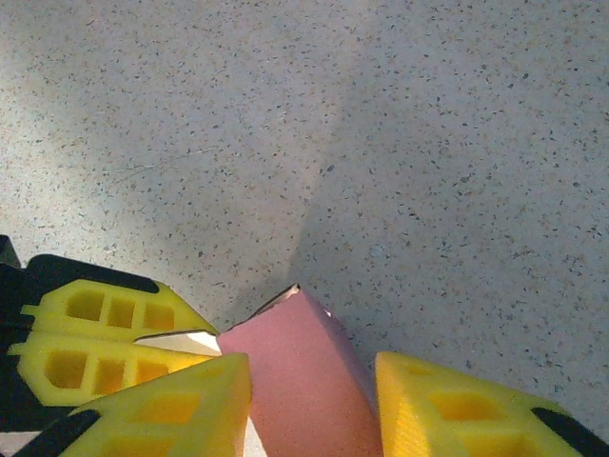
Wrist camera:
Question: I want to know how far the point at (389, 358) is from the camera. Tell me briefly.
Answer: The depth of the point at (389, 358) is 8.4 cm.

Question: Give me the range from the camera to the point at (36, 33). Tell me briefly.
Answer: The camera depth at the point at (36, 33) is 34.4 cm.

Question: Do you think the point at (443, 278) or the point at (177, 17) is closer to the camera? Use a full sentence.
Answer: Out of the point at (443, 278) and the point at (177, 17), closest to the camera is the point at (443, 278).

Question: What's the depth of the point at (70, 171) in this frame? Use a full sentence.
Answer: In this image, the depth of the point at (70, 171) is roughly 29.3 cm.

